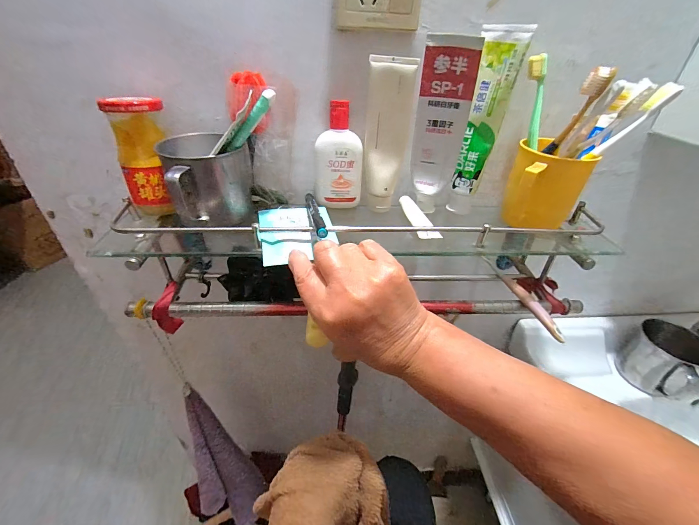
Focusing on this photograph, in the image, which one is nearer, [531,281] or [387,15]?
[387,15]

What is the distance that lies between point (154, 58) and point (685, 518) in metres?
0.609

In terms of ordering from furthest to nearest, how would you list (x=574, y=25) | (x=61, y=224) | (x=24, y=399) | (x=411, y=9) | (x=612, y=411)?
(x=24, y=399) → (x=61, y=224) → (x=574, y=25) → (x=411, y=9) → (x=612, y=411)

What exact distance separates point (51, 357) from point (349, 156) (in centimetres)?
191.5

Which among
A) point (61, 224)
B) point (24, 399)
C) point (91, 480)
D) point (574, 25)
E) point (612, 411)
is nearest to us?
point (612, 411)

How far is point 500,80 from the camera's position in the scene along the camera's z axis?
330mm

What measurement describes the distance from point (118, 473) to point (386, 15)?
4.829 feet

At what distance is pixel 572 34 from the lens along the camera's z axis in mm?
350

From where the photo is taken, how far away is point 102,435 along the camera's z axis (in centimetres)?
114.6

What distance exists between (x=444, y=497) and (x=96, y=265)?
3.678ft

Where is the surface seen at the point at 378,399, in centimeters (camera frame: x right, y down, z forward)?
(7.1, 33.8, 75.1)

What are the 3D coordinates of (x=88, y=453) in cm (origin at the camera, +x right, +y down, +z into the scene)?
(-93.9, 68.6, 109.6)

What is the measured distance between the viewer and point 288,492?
0.314 metres

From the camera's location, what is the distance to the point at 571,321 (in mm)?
626

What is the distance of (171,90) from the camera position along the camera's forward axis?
0.370 m

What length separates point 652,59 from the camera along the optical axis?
370mm

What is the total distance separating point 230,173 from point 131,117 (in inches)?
4.57

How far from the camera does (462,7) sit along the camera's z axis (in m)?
0.338

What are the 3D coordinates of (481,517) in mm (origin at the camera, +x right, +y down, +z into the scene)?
(394, 763, 913)

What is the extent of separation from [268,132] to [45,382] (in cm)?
178.5

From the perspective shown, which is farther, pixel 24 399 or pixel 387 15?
pixel 24 399

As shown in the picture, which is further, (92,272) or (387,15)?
(92,272)

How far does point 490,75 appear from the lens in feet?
1.097
